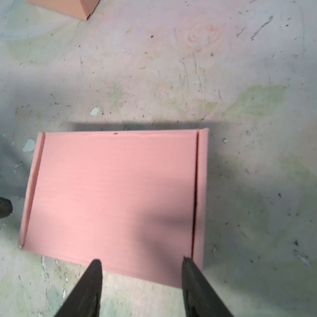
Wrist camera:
The distance from the fingertips to the box near x=113, y=192 is six centimetres.
